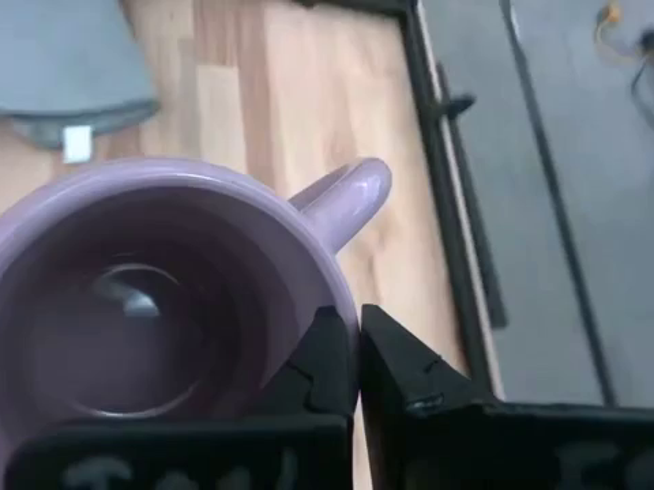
[request] Give me the depth of point (435,336). A rough figure will do.
[reply] 19 inches
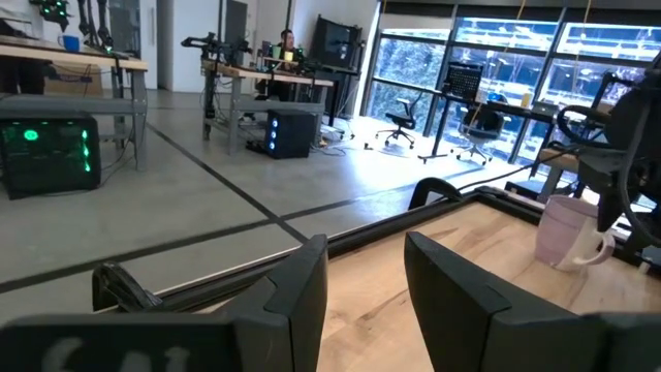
[request] Give me the depth of point (142,188). A rough figure will do.
[reply] 92 inches
